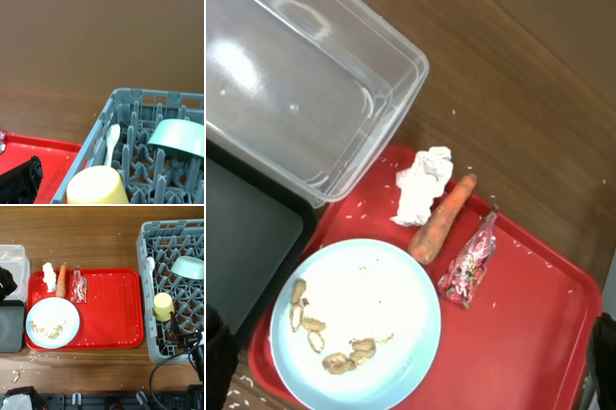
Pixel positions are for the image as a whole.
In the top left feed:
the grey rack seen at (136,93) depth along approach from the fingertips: 356 millimetres
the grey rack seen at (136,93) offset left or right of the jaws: 16 millimetres to the right
